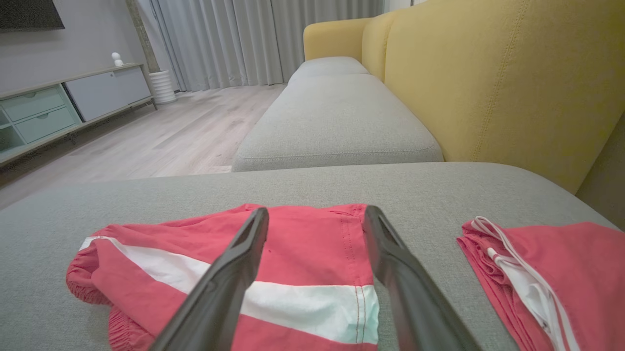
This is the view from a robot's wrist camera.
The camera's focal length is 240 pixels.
> From where this photo was taken, how far away is pixel x=489, y=16? Answer in a sentence.
In camera coordinates, pixel x=489, y=16 has a depth of 458mm.
> does the camera sit more than 1600mm from pixel x=280, y=63
Yes or no?
Yes.
> Please tell me the depth of pixel x=126, y=256 as seen from the camera. Answer in a sentence.
Measured from the camera, pixel x=126, y=256 is 220mm away.
> If you measured from the camera, would pixel x=268, y=61 or pixel x=547, y=111 be closer? Answer in a sentence.
Comparing pixel x=268, y=61 with pixel x=547, y=111, the nearer to the camera is pixel x=547, y=111.
> Report the point-to-point distance between pixel x=547, y=111 and pixel x=126, y=256. Answer in a sentence.
Pixel x=126, y=256 lies at a distance from pixel x=547, y=111 of about 707mm.
> Can you tell how far pixel x=447, y=212 is from the camera? Answer in a sentence.
The depth of pixel x=447, y=212 is 308mm.
> Please tell me the depth of pixel x=371, y=327 as seen from the camera. Answer in a sentence.
Relative to the camera, pixel x=371, y=327 sits at a depth of 176mm.
